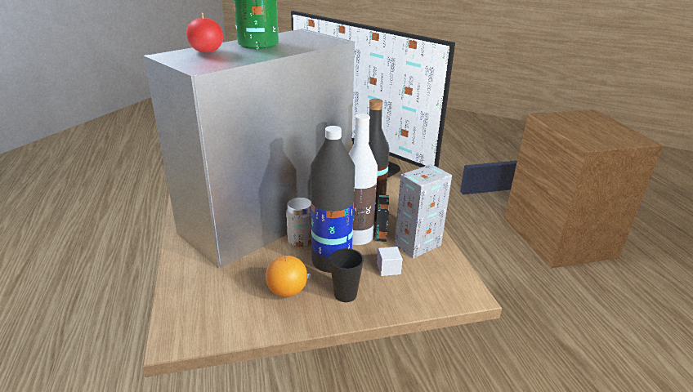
Question: The cup at (346, 277) or the jar at (299, 221), farther from camera?
A. the jar
B. the cup
Answer: A

Question: the block at (389, 261) further from lens than the spot at (359, 60)
A. Yes
B. No
Answer: B

Question: Can you tell if the spot at (237, 104) is closer to the camera than the spot at (525, 361)?
A. Yes
B. No
Answer: A

Question: Can you tell me which is farther away, the spot at (194, 53) or the spot at (296, 184)?
A. the spot at (194, 53)
B. the spot at (296, 184)
Answer: B

Question: Range to the spot at (266, 253)?
A. 158.5 inches
B. 81.9 inches
C. 21.8 inches
D. 42.3 inches
Answer: D

Question: What's the depth of the box at (422, 210) in this frame?
A. 39.8 inches
B. 166.9 inches
C. 81.6 inches
Answer: A

Question: need distance the box at (422, 210) to the jar at (299, 221)
A. 10.5 inches
B. 3.6 inches
C. 18.0 inches
D. 6.2 inches
Answer: A

Question: Find the distance between the spot at (387, 208) and the camera.
A. 30.4 inches
B. 42.9 inches
Answer: B

